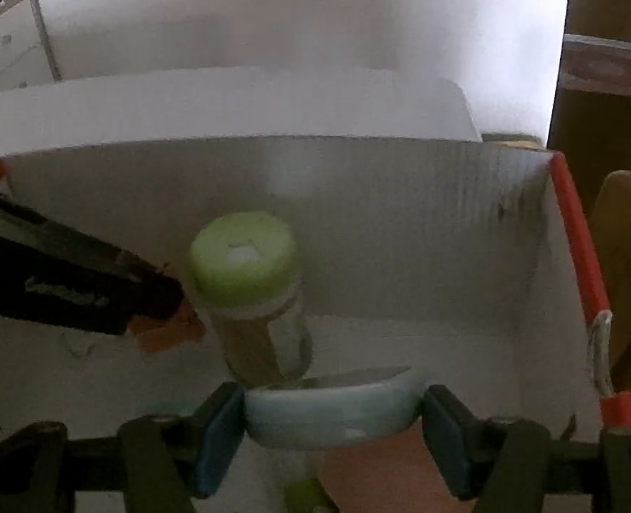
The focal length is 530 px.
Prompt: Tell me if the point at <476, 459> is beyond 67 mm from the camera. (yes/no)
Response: Yes

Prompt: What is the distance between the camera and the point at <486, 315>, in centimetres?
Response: Approx. 26.8 cm

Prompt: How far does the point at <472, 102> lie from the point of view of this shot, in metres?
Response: Approx. 1.257 m

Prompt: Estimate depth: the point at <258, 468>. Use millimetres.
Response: Approx. 224 mm

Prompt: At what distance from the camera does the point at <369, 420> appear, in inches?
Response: Approx. 4.9 in

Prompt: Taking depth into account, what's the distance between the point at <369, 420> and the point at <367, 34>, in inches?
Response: Approx. 46.8 in

